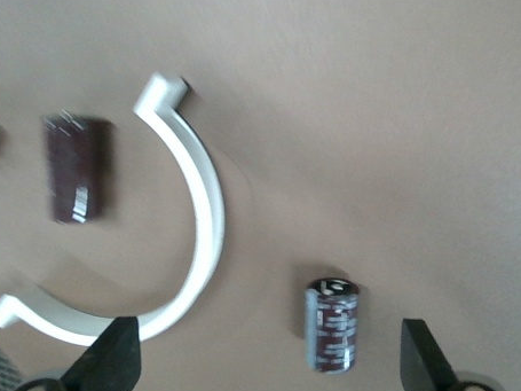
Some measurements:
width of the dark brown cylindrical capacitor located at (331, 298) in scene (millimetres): 30
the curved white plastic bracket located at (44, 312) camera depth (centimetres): 28.4
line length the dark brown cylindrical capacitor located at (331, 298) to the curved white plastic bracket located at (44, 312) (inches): 7.3
